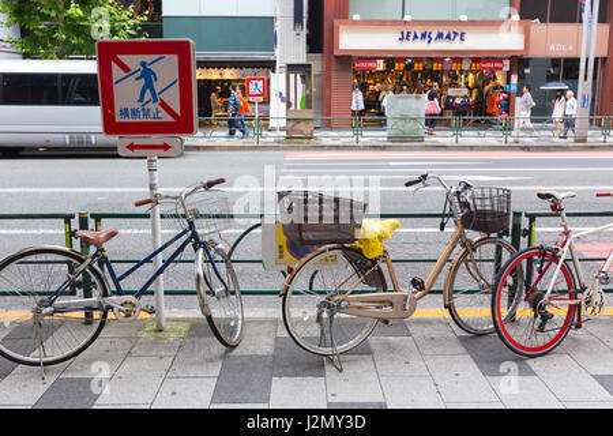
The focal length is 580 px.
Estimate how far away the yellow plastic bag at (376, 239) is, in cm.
401.2
